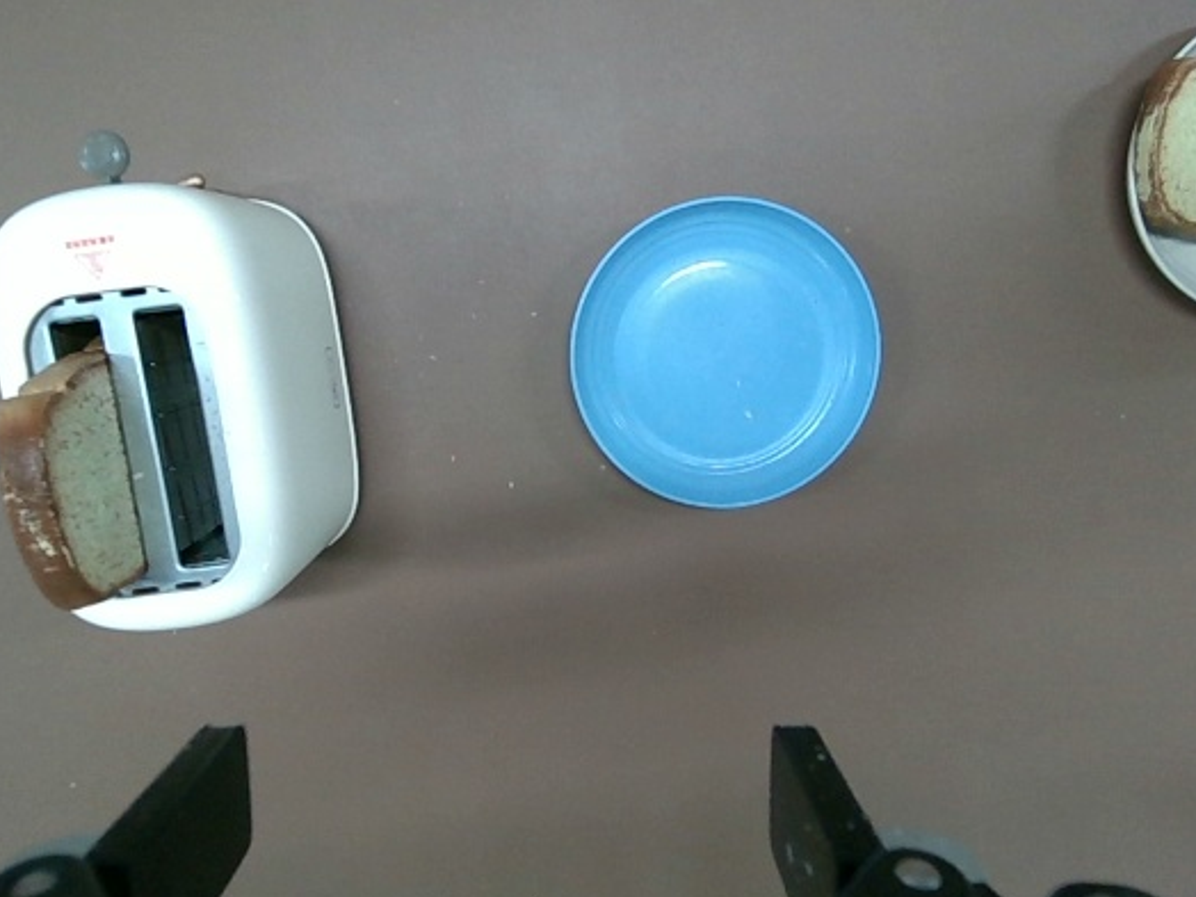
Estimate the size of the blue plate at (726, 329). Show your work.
Actual span ≈ 19.9 cm
Edges: (614, 463), (835, 242)
Span in the image = √((835 - 614)² + (463 - 242)²) = 313 px
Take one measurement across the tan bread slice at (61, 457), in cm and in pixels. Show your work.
Actual span ≈ 10.5 cm
Edges: (44, 369), (89, 602)
Span in the image = √((89 - 44)² + (602 - 369)²) = 237 px
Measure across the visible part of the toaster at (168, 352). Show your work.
Actual span ≈ 21.8 cm
Edges: (140, 183), (213, 622)
Span in the image = √((213 - 140)² + (622 - 183)²) = 445 px
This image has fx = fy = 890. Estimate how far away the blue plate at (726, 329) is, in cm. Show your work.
Distance = focal length · actual span / span in the image = 890 · 19.9 / 313 = 56.6 cm
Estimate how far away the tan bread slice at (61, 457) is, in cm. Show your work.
Distance = focal length · actual span / span in the image = 890 · 10.5 / 237 = 39.4 cm
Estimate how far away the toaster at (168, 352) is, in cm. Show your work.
Distance = focal length · actual span / span in the image = 890 · 21.8 / 445 = 43.6 cm
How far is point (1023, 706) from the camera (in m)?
0.622
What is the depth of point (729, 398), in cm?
58.6
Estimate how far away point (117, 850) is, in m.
0.115
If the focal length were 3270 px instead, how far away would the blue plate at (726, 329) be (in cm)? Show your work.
Distance = focal length · actual span / span in the image = 3270 · 19.9 / 313 = 207.9 cm
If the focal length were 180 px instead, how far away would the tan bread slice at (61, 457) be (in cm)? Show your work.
Distance = focal length · actual span / span in the image = 180 · 10.5 / 237 = 8.0 cm
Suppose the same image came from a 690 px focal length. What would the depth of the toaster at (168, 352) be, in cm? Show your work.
Distance = focal length · actual span / span in the image = 690 · 21.8 / 445 = 33.8 cm
